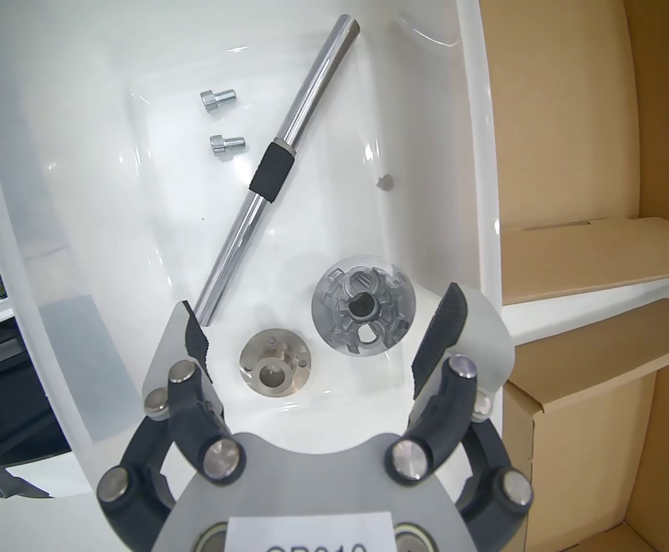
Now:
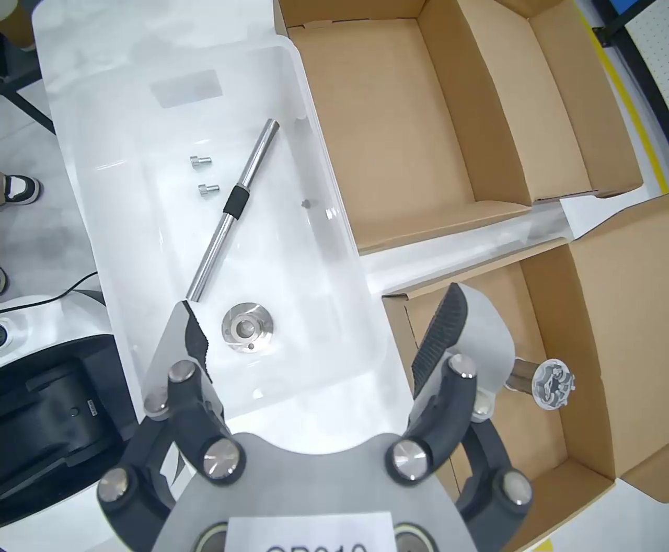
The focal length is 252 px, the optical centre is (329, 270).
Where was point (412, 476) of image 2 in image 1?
on the gripper
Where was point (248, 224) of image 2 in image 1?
[287, 211]
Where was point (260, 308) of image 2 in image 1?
[294, 340]
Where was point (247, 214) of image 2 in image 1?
[287, 193]
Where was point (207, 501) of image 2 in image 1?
on the gripper
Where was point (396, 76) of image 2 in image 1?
out of view
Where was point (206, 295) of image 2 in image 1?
[220, 315]
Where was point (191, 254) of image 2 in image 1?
[199, 251]
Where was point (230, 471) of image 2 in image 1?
on the gripper
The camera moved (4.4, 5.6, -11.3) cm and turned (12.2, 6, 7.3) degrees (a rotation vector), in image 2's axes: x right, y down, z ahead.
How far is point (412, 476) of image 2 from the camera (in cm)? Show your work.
In image 1: it moves with the camera, so can't triangulate
Depth ≈ 5.1 cm
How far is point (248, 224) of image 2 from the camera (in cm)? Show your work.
In image 1: (287, 211)
Lens distortion: small
With the camera's turn undone = (287, 211) rotated by (-12.2, -6, -7.3) degrees = (257, 272)
Shift in y = 272 - 224 = 48 px
Pixels from centre = 272 - 270 = 2 px
Depth = (focal length · move down - pixels from centre · move ahead) / shift = (252 · 5.6 - 2 · (-11.3)) / 48 = (1411.2 - (-22.6)) / 48 = 1433.8 / 48 = 29.9 cm
